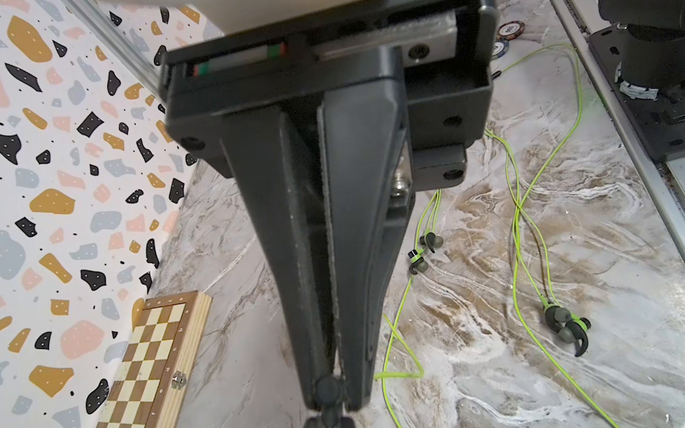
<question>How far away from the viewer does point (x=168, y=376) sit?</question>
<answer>44.5 centimeters</answer>
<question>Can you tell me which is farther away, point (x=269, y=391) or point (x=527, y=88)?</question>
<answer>Point (x=527, y=88)</answer>
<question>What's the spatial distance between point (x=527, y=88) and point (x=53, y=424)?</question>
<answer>78.3 centimeters</answer>
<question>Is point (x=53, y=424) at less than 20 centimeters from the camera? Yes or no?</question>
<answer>No</answer>
